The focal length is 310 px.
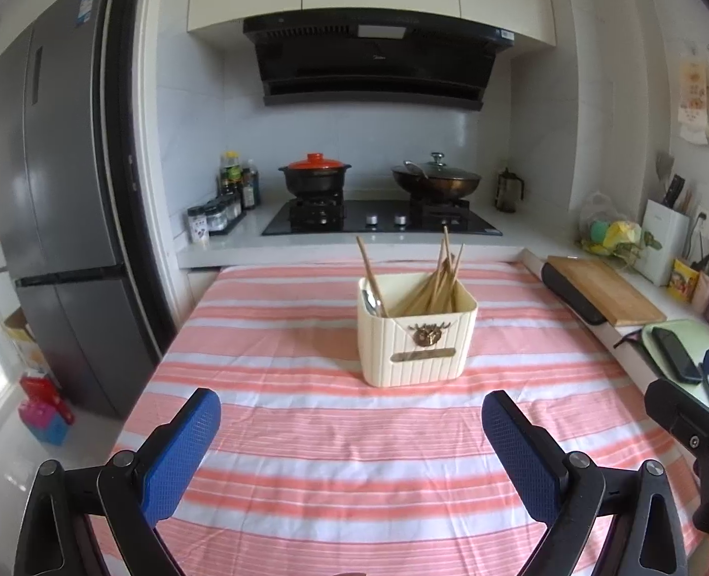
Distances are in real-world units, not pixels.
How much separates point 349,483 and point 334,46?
122.9 cm

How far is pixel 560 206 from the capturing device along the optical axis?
0.917 metres

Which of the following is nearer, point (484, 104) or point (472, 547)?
point (472, 547)

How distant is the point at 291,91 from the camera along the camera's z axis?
1.036 metres

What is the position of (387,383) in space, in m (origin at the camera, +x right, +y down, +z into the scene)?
(0.049, 0.141, 0.446)

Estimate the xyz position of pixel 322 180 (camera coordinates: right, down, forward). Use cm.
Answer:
(-10.4, -35.3, 98.4)

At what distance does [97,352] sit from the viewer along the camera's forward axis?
0.911 m

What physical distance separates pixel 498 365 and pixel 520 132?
3.739 ft

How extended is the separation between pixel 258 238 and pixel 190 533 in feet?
2.577

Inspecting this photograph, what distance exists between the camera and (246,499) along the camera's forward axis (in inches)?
11.08

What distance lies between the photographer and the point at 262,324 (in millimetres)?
592

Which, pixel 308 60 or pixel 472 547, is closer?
pixel 472 547

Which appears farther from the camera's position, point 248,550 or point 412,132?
point 412,132

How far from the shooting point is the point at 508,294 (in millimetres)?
694

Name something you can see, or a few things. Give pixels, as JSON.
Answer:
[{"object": "spoon", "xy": [370, 299]}]

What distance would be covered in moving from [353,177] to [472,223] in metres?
0.562

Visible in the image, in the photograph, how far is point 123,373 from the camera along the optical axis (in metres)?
0.957

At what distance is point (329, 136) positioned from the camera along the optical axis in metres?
1.218
